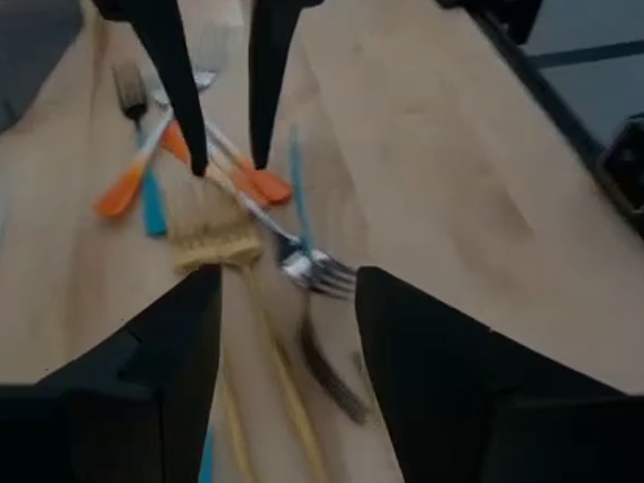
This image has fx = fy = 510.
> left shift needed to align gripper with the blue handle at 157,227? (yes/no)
Yes
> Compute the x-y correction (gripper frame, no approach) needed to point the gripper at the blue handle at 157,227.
Left by 7.2 centimeters / down by 6.9 centimeters
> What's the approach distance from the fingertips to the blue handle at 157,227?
20.6 centimeters
